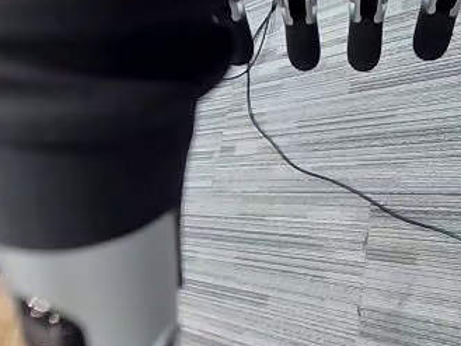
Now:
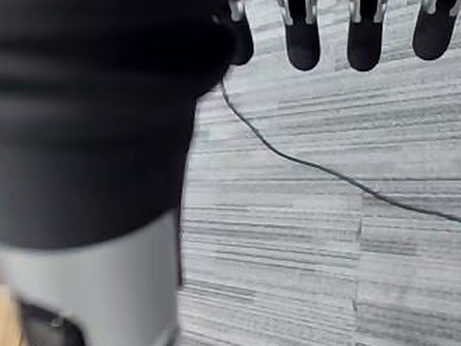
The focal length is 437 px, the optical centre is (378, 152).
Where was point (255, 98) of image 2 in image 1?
[278, 117]
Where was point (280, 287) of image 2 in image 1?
[292, 292]
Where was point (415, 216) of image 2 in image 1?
[417, 228]
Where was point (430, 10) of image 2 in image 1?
on the gripper
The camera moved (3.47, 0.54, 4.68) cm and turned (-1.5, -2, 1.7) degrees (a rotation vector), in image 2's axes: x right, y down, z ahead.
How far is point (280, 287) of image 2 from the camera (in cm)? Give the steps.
Same point in image 1: (292, 292)
Lens distortion: small
With the camera's turn undone = (292, 292) rotated by (1.5, 2, -1.7) degrees = (312, 281)
Shift in x = 312 - 280 = 32 px
Pixels from centre = 312 - 378 = -66 px
Depth = (focal length · move right - pixels from centre · move ahead) / shift = (437 · 3.47 - (-66) · 4.68) / 32 = (1516.39 - (-308.88)) / 32 = 1825.27 / 32 = 57.0 cm
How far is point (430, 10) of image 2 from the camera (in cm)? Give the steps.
Same point in image 1: it moves with the camera, so can't triangulate
Estimated depth ≈ 17.2 cm
